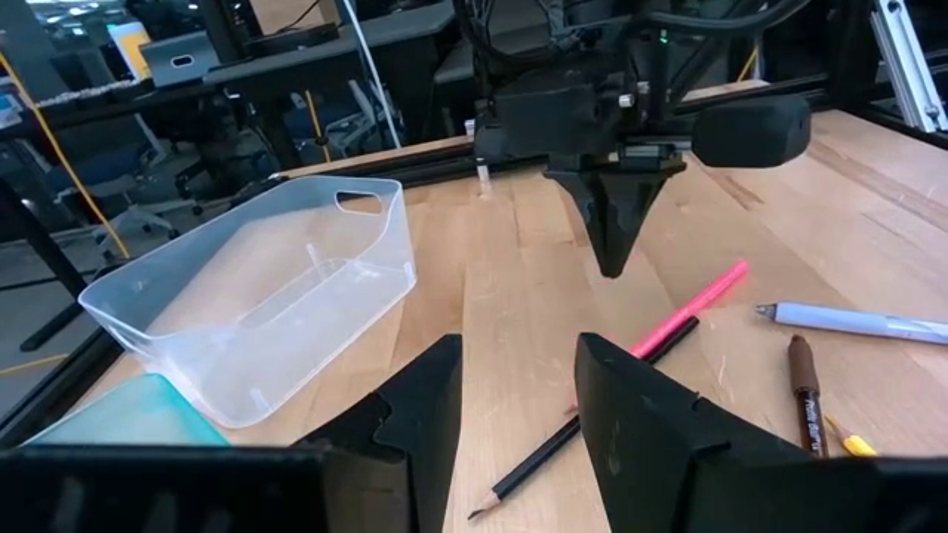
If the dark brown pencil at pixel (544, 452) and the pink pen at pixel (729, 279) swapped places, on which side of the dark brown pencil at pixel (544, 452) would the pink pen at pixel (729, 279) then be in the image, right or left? Left
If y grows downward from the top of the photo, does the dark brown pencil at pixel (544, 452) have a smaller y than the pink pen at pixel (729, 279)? No
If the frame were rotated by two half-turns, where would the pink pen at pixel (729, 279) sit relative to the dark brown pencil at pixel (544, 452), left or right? Right
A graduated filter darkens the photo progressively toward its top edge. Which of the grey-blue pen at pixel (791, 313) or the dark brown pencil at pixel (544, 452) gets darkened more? The grey-blue pen
